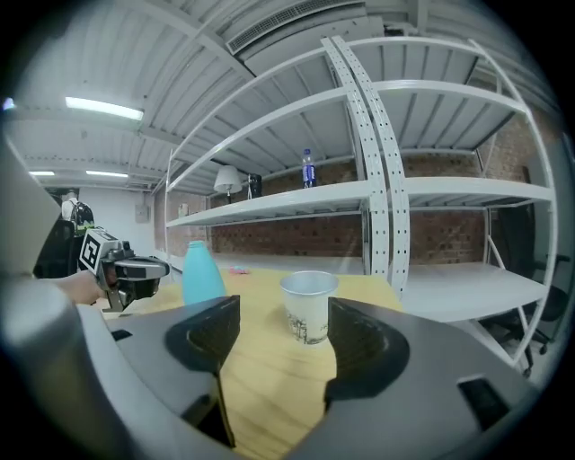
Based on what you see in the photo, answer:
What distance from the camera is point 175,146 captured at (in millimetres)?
2235

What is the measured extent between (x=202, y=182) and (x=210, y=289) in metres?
1.45

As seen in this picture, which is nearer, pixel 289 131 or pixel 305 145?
pixel 289 131

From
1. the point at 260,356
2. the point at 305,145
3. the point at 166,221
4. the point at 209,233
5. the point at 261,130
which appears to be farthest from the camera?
the point at 209,233

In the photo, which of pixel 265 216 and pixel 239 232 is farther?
pixel 239 232

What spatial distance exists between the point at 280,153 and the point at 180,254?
3.02 metres

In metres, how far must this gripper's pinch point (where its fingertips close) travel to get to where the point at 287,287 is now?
0.09

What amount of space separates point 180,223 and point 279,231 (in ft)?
3.03

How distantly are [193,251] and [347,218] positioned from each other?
3.344 ft

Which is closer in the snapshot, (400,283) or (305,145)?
(400,283)

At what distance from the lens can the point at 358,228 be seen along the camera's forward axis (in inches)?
37.44

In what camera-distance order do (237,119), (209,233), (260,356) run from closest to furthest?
(260,356) → (237,119) → (209,233)

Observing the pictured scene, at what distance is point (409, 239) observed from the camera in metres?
0.32

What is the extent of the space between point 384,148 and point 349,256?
826 mm

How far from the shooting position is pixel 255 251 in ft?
4.77

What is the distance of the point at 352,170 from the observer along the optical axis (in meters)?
0.95

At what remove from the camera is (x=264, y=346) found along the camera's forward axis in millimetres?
154

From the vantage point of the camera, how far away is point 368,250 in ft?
2.62

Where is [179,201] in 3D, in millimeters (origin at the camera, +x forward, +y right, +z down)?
(2528, -2295, -641)

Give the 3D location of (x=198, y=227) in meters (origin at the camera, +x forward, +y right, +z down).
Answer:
(2.065, -1.436, -0.051)

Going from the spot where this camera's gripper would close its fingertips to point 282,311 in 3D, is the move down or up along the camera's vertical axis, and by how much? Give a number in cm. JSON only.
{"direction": "down", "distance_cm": 10.3}

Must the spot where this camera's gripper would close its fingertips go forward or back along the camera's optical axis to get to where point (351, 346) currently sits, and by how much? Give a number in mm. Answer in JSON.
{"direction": "back", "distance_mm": 49}

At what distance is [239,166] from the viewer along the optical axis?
1.07m

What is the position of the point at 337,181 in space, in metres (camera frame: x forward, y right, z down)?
(1.017, 0.432, -0.401)

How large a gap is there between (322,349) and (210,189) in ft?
5.96

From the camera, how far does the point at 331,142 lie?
76.6cm

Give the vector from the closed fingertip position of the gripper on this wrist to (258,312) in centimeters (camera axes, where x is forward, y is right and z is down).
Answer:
(13.3, -4.2, 10.6)
